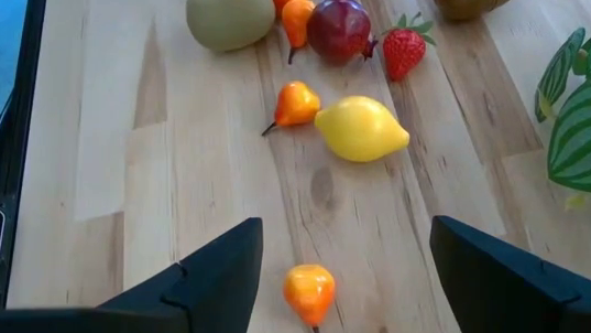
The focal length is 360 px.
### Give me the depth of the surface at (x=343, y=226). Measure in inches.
Roughly 9.5in

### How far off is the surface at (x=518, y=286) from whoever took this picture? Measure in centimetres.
Roughly 6.5cm

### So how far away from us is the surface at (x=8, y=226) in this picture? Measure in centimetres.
Roughly 29.5cm

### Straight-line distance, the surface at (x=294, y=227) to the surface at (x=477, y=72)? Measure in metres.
Roughly 0.178m

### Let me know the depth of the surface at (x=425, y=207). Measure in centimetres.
Roughly 23.4cm

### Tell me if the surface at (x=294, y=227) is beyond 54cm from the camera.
No

